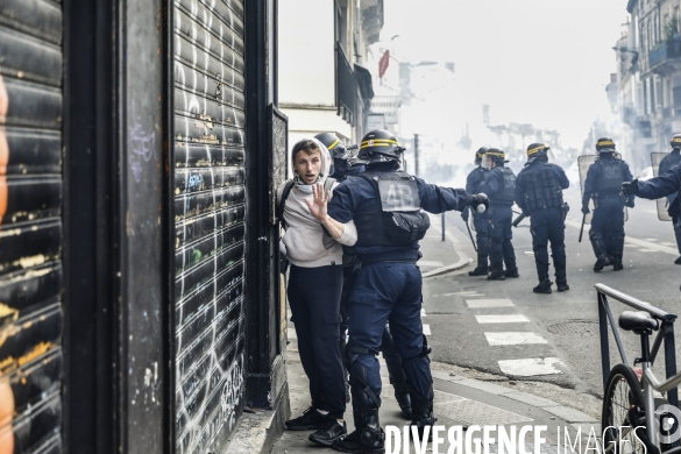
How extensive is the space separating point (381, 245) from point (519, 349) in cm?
331

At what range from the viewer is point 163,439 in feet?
9.35

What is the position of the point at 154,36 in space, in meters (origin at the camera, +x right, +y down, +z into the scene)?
(-0.57, -0.58, 2.69)

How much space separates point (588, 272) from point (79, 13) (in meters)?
11.4

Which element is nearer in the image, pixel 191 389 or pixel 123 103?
pixel 123 103

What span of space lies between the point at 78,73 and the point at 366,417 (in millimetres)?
2962

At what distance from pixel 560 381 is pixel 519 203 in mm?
5168

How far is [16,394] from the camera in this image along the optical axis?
6.76 ft

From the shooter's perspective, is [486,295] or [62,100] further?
[486,295]

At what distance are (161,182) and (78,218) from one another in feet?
1.43

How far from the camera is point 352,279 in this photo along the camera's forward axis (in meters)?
5.55

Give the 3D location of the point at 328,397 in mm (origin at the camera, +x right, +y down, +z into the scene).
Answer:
(-66, 973, 5022)

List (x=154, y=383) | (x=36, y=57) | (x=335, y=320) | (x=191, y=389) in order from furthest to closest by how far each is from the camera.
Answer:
1. (x=335, y=320)
2. (x=191, y=389)
3. (x=154, y=383)
4. (x=36, y=57)

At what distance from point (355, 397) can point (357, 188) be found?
1.18 metres

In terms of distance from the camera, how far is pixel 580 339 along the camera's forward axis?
8.13 metres

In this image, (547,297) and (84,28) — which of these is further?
(547,297)

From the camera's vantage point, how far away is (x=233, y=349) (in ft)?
14.9

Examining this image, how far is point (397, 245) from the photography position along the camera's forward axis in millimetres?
4993

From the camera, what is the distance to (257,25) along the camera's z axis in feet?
16.0

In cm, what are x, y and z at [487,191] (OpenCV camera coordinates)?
(209, -51, 1258)

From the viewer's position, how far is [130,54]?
2.46 m

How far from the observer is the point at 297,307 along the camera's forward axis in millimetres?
5089

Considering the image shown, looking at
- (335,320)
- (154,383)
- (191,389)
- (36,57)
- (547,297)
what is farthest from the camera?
(547,297)
